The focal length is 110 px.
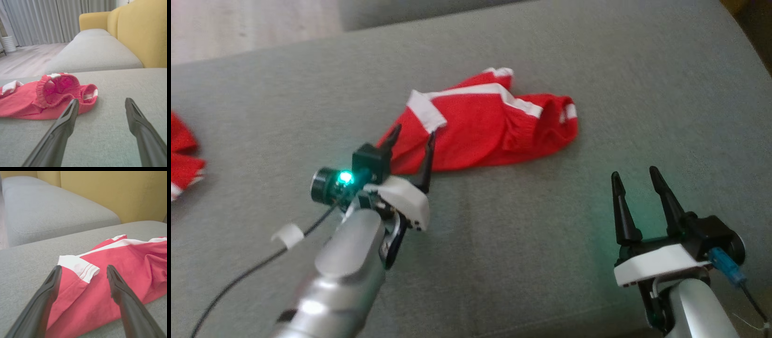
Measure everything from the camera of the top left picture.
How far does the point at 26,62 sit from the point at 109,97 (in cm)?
215.9

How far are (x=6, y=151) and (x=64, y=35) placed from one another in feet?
12.449

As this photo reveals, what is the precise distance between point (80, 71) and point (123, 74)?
280 mm

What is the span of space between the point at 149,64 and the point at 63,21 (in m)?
3.461

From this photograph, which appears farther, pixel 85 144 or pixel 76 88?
pixel 76 88

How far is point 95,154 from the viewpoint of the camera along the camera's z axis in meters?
0.157

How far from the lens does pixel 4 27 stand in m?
3.382

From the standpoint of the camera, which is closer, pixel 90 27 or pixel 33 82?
pixel 33 82

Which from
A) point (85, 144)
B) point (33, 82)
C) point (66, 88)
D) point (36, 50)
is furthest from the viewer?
point (36, 50)

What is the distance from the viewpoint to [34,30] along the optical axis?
12.035 feet

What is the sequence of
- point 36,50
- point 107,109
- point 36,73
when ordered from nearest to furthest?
point 107,109 → point 36,73 → point 36,50

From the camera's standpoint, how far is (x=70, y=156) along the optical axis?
0.529 feet

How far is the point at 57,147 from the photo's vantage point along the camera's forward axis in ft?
0.216

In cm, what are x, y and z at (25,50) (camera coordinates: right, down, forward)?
(-145.2, -84.1, 319.3)

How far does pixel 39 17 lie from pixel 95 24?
1.832 m

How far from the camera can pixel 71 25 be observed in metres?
3.492

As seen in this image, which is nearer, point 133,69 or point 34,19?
point 133,69

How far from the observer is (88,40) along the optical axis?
111.2 cm

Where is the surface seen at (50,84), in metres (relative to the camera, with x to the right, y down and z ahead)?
(-0.064, 0.003, 0.237)

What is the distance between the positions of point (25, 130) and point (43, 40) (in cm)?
397.1

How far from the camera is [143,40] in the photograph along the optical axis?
0.628 metres

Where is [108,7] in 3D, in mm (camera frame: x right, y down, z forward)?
(693, -2085, 3194)

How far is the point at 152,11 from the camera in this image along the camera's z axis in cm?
52.2
